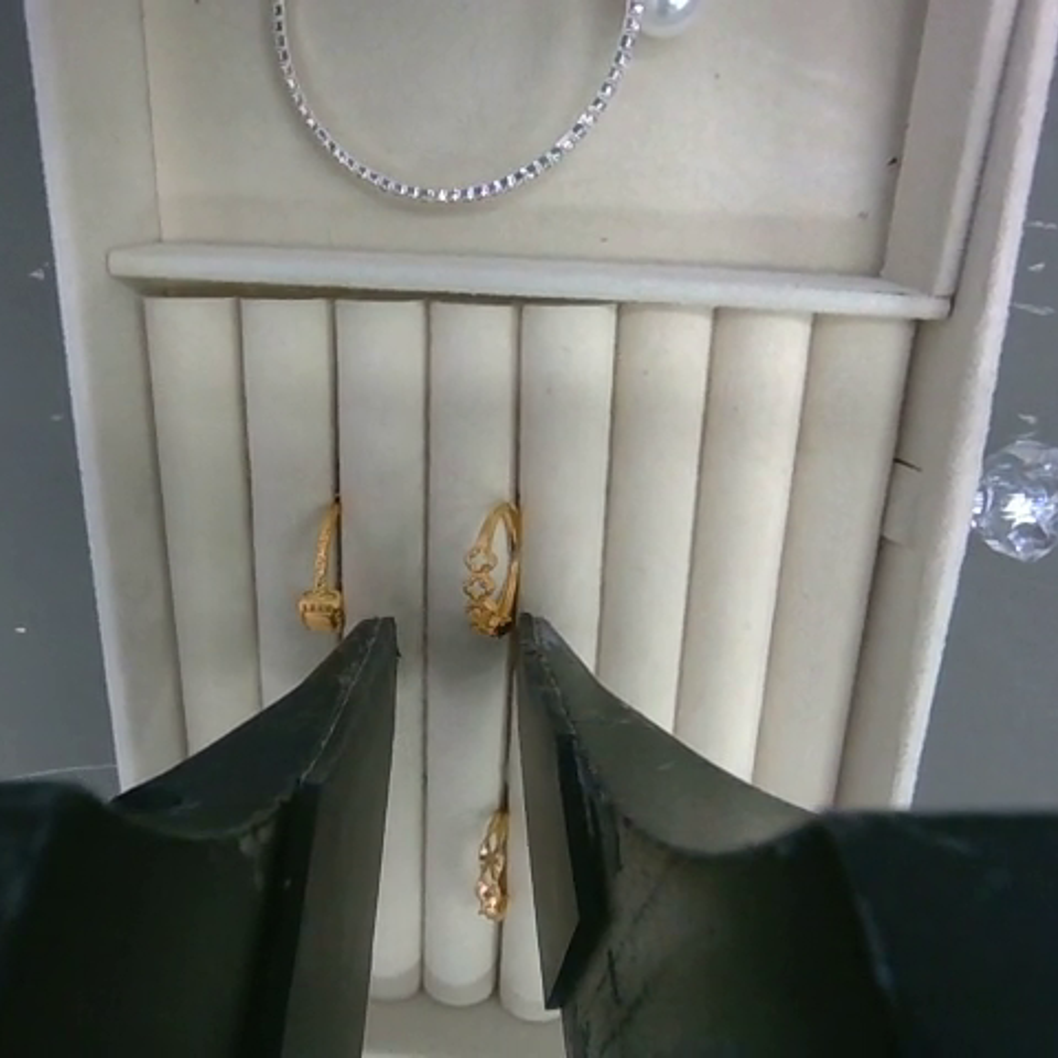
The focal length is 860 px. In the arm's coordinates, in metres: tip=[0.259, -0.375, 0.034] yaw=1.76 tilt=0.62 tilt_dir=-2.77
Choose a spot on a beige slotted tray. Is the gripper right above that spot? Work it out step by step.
Beige slotted tray: pixel (84, 441)
Spot straight below the gripper: (459, 624)
Gap right in the picture: about -0.057 m
Gap up in the picture: about 0.035 m
Picture right, in the arm's axes = (cos(yaw), sin(yaw)) = (cos(1.76), sin(1.76)) = (-0.188, 0.982)
Picture up, in the arm's axes = (-sin(yaw), cos(yaw)) = (-0.982, -0.188)
Move = gap right * picture right + gap up * picture up = -0.057 * (-0.188, 0.982) + 0.035 * (-0.982, -0.188) = (-0.024, -0.063) m
New position = tip + move = (0.259, -0.375) + (-0.024, -0.063) = (0.235, -0.438) m
Length of the move = sqrt((-0.024)^2 + (-0.063)^2) = 0.067 m
Lined up (within 0.02 m)? 0.067 >= 0.02, so no
